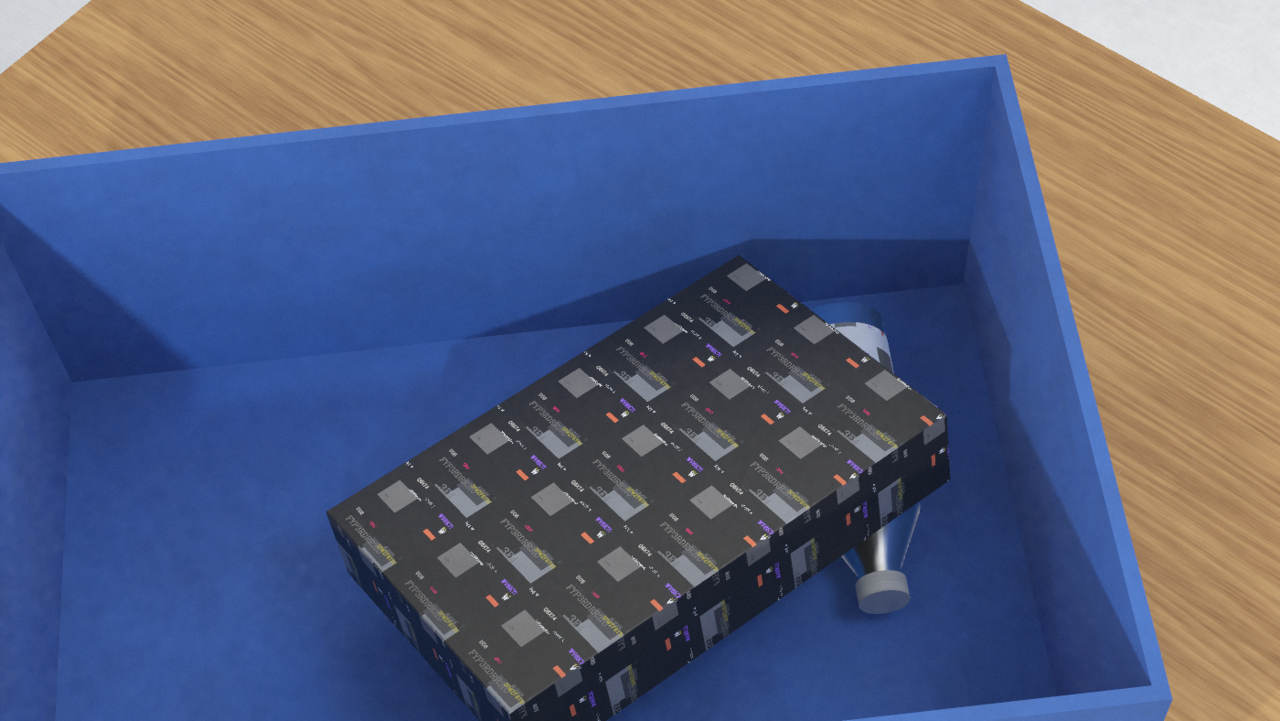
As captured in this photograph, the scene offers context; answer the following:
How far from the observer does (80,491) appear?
1.341 meters

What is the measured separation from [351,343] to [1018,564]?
1.464 feet

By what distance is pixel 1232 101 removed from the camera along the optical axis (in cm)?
260.7

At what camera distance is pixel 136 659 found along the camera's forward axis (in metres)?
1.276

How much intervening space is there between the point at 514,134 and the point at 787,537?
0.278 meters

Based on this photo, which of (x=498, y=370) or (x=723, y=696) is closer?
(x=723, y=696)

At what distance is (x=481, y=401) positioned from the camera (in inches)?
53.70

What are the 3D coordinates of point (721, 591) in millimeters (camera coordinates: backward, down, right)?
(-1152, 125, 44)

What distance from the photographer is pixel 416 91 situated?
1509mm

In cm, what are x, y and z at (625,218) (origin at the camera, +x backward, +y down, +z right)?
(-129.9, -8.7, -0.9)

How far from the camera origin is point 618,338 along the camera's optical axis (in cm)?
127.5

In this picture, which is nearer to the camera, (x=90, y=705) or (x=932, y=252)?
(x=90, y=705)

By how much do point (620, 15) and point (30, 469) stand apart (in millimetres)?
543

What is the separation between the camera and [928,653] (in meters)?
1.256

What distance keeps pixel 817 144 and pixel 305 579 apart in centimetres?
40.6

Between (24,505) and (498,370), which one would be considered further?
(498,370)

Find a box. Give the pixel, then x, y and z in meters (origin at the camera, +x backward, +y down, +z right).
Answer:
(641, 500), at (-1.182, 0.078, 0.001)

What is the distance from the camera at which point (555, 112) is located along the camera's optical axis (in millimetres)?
1210
